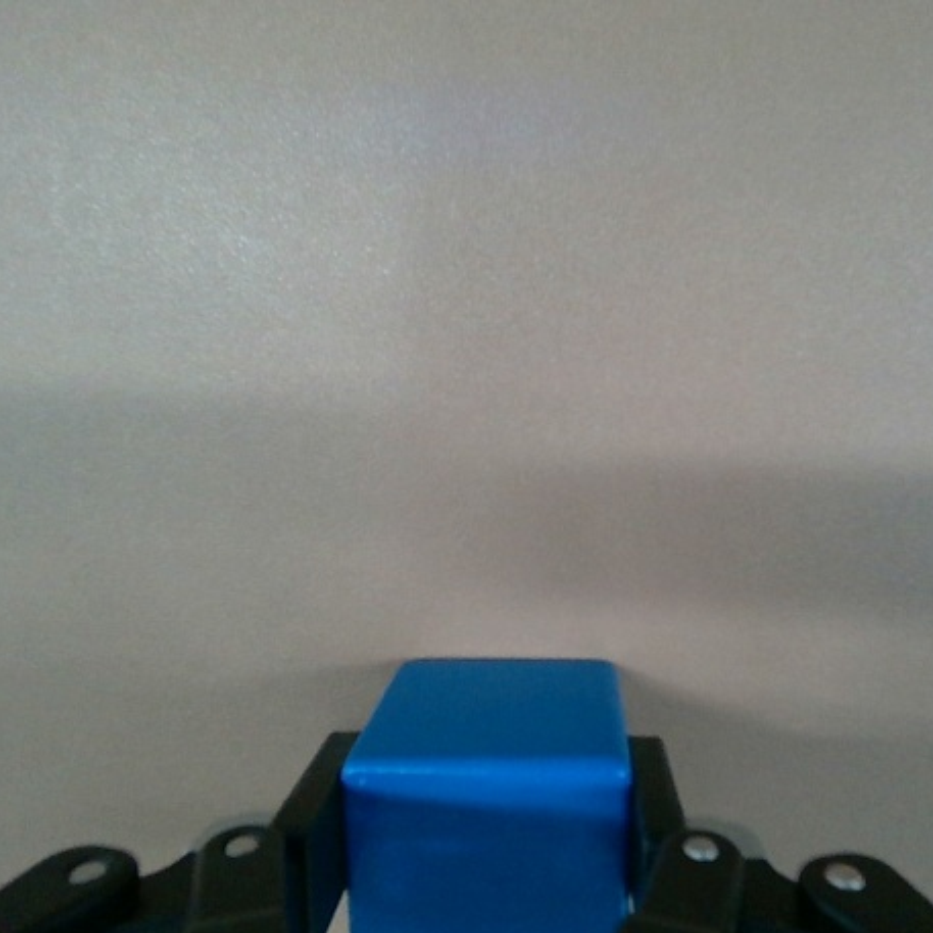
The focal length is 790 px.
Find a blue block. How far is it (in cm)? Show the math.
Position in the image: (486, 774)
Edge pixels: (346, 819), (627, 819)
Size in the image = 627 - 346 = 281 px
Physical size ~ 4.7 cm
Distance = focal length * physical size / size in the image = 790 * 4.7 / 281 = 13.2 cm
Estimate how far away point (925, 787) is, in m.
0.177
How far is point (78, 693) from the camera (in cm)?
18.3
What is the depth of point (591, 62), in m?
0.157
